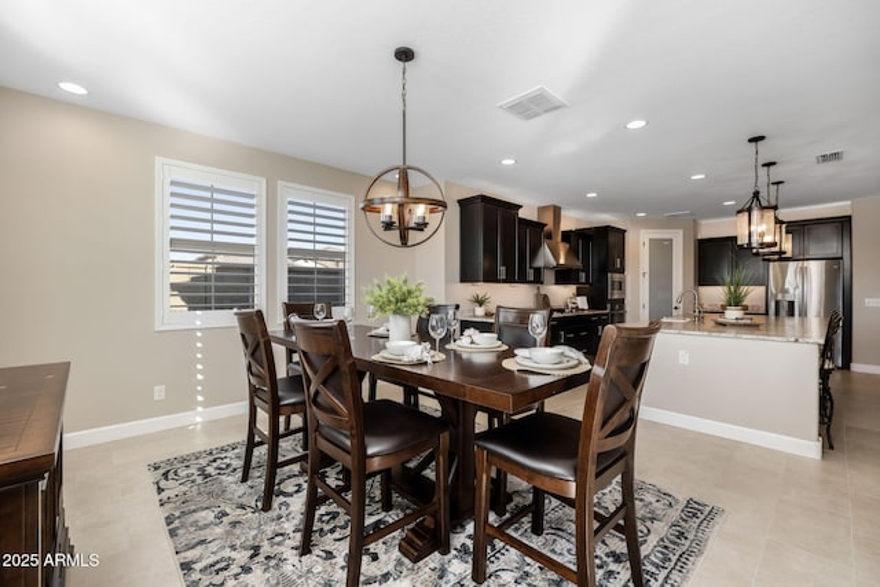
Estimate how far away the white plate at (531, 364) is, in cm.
170.9
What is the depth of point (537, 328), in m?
1.993
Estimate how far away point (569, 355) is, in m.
1.866
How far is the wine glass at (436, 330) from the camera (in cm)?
203.4
